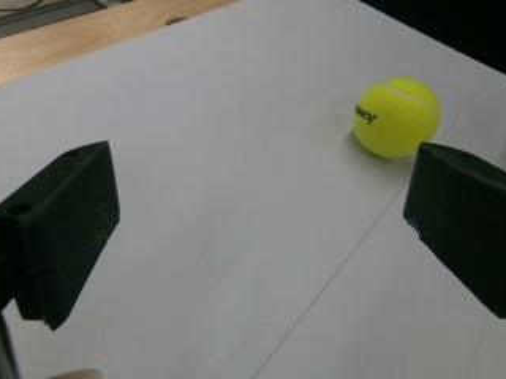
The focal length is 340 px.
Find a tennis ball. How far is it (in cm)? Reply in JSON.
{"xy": [397, 114], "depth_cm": 26.1}
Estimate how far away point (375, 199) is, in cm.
27.4
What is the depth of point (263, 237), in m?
0.236
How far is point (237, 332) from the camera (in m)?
0.195
